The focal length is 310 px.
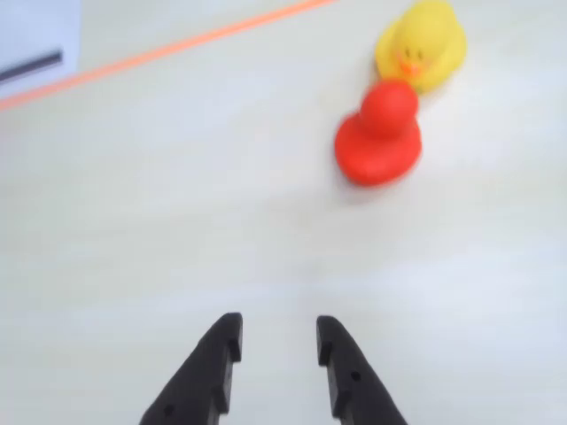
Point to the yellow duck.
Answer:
(422, 45)

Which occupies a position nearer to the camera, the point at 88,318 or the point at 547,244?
the point at 547,244

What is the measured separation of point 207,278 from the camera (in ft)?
0.73

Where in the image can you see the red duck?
(379, 135)

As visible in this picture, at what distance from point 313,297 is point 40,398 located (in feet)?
0.73

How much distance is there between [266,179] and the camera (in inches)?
8.41

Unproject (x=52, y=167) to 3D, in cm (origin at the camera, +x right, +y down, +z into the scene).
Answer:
(-16.9, -5.3, 25.3)

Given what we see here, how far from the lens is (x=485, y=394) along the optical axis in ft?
0.54

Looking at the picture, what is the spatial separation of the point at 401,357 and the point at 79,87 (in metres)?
0.31

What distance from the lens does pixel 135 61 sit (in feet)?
0.79

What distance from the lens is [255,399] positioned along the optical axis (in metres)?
0.20

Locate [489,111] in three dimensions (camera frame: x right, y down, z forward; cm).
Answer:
(14.0, -7.4, 18.6)

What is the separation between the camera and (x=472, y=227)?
18.6 centimetres

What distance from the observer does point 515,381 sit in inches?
6.39

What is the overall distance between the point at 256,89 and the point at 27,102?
0.662ft

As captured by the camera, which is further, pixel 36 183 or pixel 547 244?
pixel 36 183

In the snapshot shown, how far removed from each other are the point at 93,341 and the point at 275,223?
16.7 cm

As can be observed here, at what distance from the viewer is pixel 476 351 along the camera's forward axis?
0.17m
